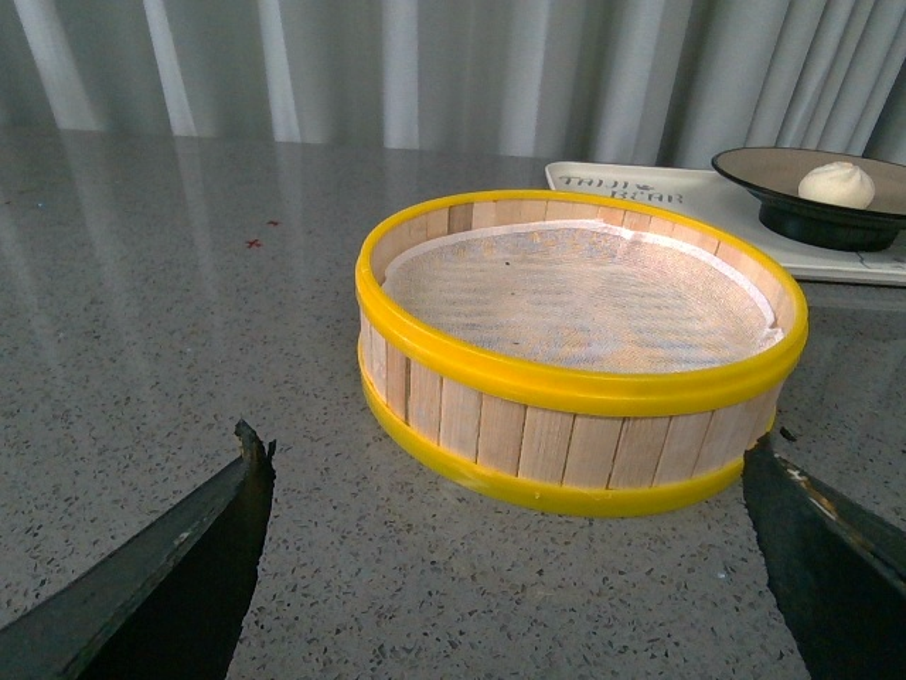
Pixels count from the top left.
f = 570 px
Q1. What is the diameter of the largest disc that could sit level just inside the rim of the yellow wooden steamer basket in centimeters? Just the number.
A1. 21.0

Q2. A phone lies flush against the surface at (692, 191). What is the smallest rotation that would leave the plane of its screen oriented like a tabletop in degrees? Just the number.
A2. 3

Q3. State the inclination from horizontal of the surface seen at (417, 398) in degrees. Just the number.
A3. 89

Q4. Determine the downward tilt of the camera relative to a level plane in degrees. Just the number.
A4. 32

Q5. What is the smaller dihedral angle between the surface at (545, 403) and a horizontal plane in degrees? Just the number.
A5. 83

